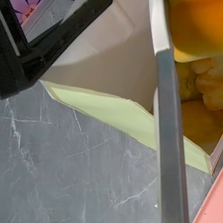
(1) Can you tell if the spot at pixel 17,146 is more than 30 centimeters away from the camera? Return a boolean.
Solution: true
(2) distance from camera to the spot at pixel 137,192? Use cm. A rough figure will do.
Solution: 44 centimeters
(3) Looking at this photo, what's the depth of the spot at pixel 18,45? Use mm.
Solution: 172 millimeters
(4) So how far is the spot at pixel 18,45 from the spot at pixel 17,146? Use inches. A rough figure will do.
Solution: 16 inches
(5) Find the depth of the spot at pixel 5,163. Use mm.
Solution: 545 millimeters
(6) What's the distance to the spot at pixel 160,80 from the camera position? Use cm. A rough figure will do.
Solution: 10 centimeters
